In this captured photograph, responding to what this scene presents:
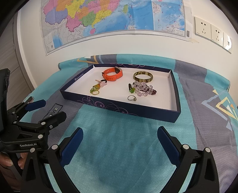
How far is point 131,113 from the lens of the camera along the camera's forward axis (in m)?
0.17

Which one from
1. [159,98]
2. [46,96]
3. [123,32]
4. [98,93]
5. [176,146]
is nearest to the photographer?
[176,146]

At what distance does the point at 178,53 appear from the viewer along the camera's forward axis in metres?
0.28

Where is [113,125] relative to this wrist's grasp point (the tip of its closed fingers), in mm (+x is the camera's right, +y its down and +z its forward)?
(-13, 5, 33)

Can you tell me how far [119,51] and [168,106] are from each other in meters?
0.32

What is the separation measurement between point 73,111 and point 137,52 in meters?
0.33

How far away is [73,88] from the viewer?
0.862 feet

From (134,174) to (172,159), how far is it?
6.4cm

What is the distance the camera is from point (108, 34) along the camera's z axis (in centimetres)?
32.0

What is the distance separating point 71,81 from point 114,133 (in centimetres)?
21.7

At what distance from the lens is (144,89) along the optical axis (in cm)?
20.8

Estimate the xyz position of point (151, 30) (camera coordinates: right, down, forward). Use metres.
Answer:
(0.126, -0.283, 0.258)

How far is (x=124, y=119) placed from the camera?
0.17 m

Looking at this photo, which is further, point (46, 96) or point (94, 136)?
point (46, 96)

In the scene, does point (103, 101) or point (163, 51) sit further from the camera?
point (163, 51)

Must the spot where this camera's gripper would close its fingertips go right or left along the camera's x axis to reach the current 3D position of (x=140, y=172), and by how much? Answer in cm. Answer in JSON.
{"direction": "right", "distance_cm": 2.8}

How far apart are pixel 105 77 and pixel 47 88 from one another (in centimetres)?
29.0

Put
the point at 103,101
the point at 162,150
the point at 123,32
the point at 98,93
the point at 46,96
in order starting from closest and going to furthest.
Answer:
the point at 162,150 < the point at 103,101 < the point at 98,93 < the point at 46,96 < the point at 123,32

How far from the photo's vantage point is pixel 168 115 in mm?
140

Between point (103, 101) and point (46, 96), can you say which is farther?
point (46, 96)

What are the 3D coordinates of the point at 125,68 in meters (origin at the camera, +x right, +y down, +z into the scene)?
(0.019, -0.122, 0.305)

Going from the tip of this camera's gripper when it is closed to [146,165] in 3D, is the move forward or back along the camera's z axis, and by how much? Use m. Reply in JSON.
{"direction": "back", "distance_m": 0.026}

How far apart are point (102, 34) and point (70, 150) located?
0.44m

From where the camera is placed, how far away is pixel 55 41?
0.40 meters

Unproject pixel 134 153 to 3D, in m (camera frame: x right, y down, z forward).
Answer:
(0.022, 0.076, 0.121)

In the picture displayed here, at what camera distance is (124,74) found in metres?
0.30

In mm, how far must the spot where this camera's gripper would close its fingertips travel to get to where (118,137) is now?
26
